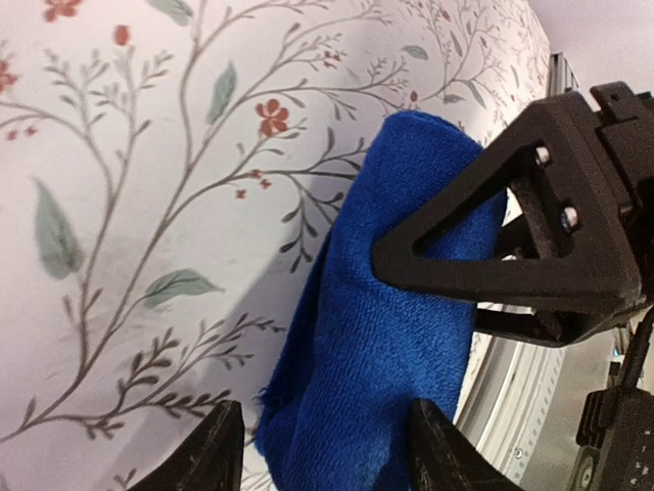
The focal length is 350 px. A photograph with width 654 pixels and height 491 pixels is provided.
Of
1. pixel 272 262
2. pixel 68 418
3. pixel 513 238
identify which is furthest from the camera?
pixel 513 238

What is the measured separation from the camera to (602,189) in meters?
0.069

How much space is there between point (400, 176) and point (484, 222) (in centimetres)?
3.5

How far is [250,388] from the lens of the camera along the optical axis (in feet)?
0.376

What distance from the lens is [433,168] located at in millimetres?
117

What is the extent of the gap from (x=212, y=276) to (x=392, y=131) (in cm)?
8.4

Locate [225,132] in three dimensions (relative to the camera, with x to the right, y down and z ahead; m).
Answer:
(-0.035, -0.038, 0.117)

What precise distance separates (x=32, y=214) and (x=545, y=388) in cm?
38.0

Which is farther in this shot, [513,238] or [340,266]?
[513,238]

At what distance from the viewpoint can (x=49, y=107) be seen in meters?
0.082

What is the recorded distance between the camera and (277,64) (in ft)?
0.429

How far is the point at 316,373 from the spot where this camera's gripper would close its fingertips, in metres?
0.013

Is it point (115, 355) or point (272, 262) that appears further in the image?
point (272, 262)

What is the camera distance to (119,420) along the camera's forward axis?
0.088m

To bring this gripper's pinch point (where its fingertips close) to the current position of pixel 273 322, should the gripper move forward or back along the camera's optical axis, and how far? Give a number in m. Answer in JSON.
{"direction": "forward", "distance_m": 0.029}

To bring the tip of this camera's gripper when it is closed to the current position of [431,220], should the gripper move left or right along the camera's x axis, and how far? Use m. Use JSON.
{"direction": "right", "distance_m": 0.033}

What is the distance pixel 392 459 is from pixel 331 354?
37 millimetres

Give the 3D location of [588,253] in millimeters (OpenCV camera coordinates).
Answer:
(64, 3, 68)

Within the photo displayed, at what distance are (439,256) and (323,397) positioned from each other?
2.29 inches

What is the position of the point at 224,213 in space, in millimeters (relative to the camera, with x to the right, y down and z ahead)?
(-34, -9, 115)

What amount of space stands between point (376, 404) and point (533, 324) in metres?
0.084

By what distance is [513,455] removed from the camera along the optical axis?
22.6cm

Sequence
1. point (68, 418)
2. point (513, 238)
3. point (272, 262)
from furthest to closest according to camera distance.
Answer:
1. point (513, 238)
2. point (272, 262)
3. point (68, 418)

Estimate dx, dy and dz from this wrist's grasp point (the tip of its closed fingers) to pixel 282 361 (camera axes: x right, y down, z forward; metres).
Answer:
(-0.015, -0.008, 0.028)

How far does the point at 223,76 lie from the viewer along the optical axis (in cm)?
11.7

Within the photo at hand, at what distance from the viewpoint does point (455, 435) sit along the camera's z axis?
6.9 centimetres

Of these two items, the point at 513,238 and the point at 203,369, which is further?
the point at 513,238
